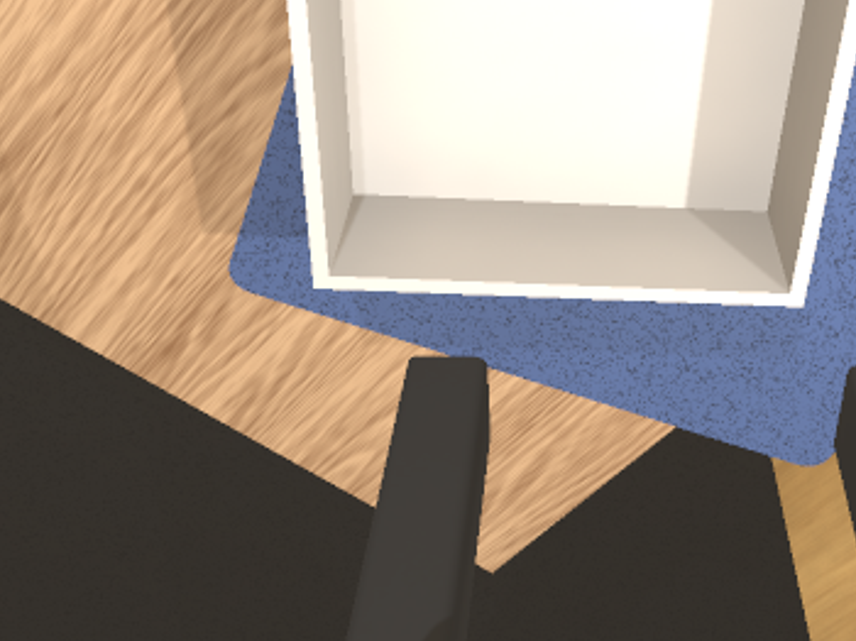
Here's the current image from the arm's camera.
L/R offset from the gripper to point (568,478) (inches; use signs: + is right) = -1.0
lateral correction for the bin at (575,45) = left
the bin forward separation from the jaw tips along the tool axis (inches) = 11.1
